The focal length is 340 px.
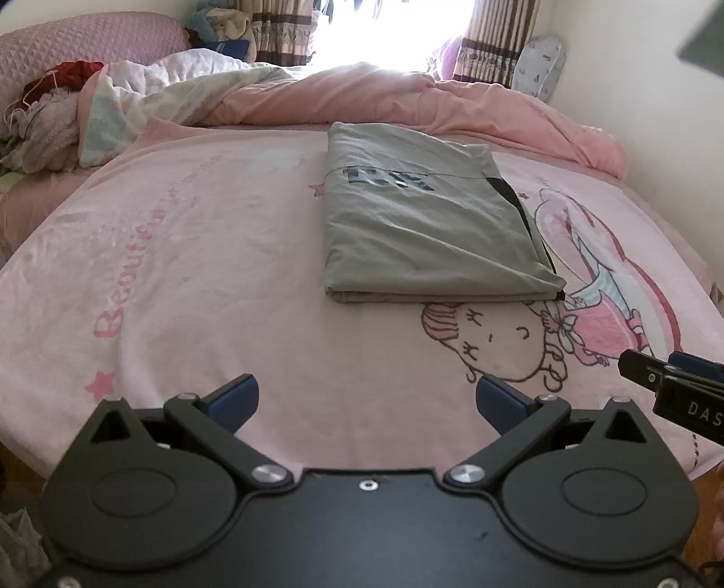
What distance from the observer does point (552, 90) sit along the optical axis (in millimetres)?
1920

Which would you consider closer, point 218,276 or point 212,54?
point 218,276

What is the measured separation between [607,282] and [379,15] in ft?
11.133

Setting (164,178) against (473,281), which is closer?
(473,281)

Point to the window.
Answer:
[392, 30]

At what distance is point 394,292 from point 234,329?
15.1 centimetres

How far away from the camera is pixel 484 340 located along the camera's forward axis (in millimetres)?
311

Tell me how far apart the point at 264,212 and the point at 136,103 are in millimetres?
615

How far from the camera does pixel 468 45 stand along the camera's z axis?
1931mm

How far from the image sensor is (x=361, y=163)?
43.0cm

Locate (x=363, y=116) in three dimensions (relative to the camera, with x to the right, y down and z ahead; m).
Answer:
(-0.018, -0.475, 0.798)

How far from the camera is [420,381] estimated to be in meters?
0.268

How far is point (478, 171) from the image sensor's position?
46.6cm

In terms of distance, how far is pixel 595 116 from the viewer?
1530 millimetres

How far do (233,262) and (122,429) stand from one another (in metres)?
0.288

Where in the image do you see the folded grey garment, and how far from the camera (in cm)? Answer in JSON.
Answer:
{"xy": [425, 226], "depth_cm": 35.8}

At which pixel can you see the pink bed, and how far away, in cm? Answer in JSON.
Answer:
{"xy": [204, 272], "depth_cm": 31.9}

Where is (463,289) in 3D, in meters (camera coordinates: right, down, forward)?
(0.093, -0.006, 0.326)

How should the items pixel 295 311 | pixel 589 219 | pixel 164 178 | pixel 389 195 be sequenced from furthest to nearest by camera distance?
pixel 589 219, pixel 164 178, pixel 389 195, pixel 295 311

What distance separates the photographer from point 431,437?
0.232 metres
